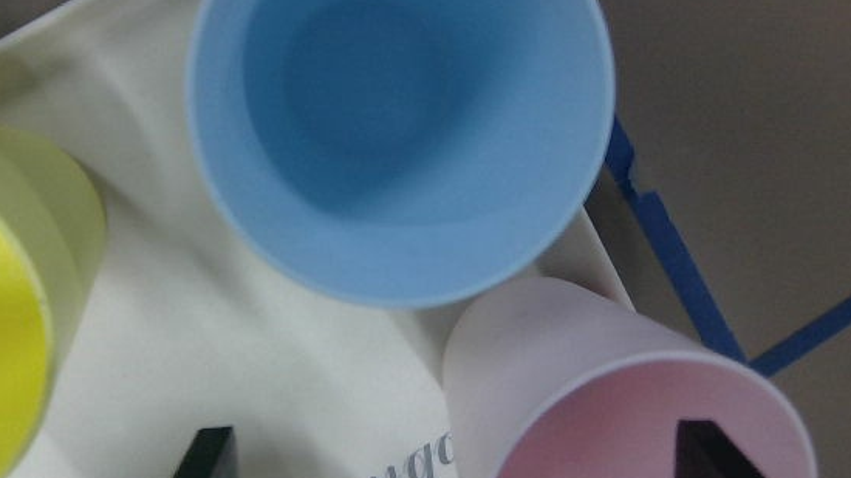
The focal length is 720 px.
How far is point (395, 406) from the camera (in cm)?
22.6
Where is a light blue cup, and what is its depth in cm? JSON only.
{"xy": [403, 82], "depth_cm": 20.0}
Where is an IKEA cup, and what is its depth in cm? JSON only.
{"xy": [5, 211], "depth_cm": 12.3}
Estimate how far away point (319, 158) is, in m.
0.20
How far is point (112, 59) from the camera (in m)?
0.19
